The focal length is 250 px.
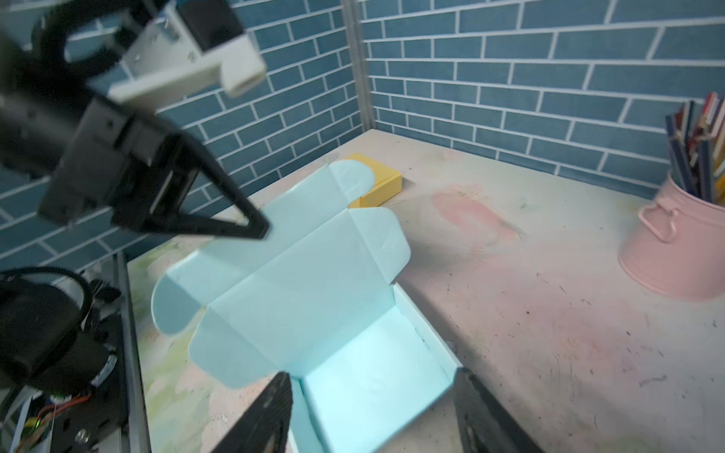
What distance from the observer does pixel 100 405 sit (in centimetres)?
31.2

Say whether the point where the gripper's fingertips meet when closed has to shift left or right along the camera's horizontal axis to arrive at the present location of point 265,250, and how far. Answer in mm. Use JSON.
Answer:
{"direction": "left", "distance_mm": 85}

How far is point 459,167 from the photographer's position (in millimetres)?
576

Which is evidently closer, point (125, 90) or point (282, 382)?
point (282, 382)

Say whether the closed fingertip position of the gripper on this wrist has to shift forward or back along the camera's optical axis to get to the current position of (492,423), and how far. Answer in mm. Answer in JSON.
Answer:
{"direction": "back", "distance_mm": 27}

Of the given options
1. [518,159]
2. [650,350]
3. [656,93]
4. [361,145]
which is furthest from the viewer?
[361,145]

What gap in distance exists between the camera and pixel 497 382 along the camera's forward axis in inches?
10.59

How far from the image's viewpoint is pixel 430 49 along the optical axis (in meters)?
0.595

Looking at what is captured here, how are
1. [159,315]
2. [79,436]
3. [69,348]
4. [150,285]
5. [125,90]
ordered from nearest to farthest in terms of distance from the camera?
[125,90] < [159,315] < [79,436] < [69,348] < [150,285]

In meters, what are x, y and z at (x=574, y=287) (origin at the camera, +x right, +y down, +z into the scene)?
(0.265, 0.060, 0.331)

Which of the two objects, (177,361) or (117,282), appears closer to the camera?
(177,361)

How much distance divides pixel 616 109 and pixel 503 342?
0.409m

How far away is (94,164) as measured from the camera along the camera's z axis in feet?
0.413

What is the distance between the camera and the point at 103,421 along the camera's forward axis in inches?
11.73

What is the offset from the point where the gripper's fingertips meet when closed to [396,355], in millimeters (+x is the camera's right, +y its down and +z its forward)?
(32, 72, 189)

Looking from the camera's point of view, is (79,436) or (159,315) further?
(79,436)

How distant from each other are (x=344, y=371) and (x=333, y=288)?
0.322ft

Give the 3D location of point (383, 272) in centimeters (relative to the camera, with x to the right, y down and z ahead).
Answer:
(1.5, 3.5, 26.6)

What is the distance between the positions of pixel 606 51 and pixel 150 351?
2.617 feet

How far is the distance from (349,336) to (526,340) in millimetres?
204

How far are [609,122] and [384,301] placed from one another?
0.474 meters

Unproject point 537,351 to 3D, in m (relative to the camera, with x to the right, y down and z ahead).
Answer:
(0.187, 0.118, 0.284)

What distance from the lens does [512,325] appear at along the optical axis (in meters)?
0.309

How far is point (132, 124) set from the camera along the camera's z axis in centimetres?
12.9

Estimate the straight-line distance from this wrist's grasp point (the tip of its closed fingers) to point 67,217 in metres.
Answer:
0.163

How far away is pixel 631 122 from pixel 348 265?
50.4cm

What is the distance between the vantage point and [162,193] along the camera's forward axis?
16.0 cm
